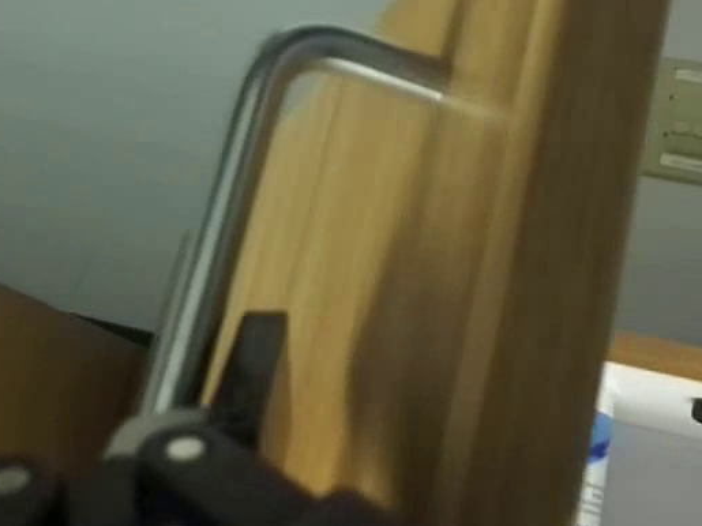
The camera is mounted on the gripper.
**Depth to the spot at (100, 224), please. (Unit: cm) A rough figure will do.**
Roughly 98 cm.

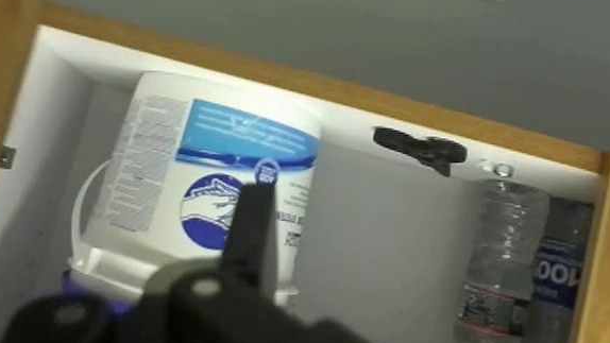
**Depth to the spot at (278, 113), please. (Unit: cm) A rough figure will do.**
Roughly 61 cm.

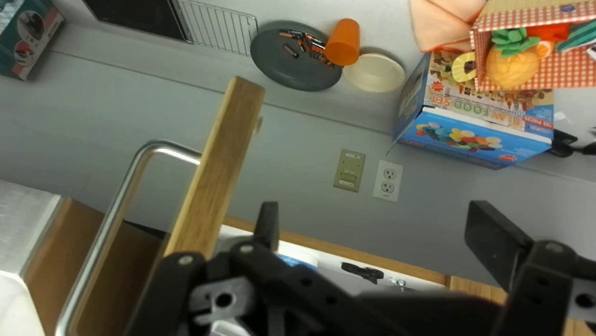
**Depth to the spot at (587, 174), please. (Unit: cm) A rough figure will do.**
Roughly 100 cm.

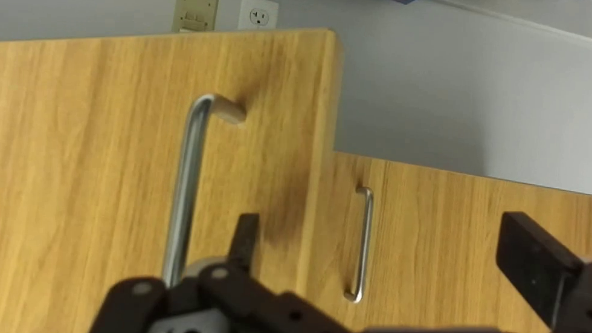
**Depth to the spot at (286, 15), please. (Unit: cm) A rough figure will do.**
Roughly 83 cm.

